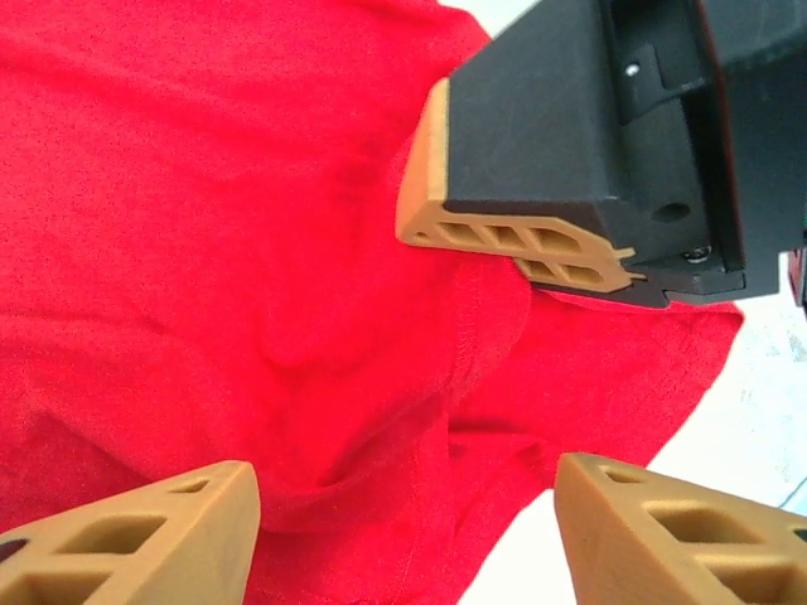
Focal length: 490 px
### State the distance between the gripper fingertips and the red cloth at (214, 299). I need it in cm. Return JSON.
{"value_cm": 17.4}

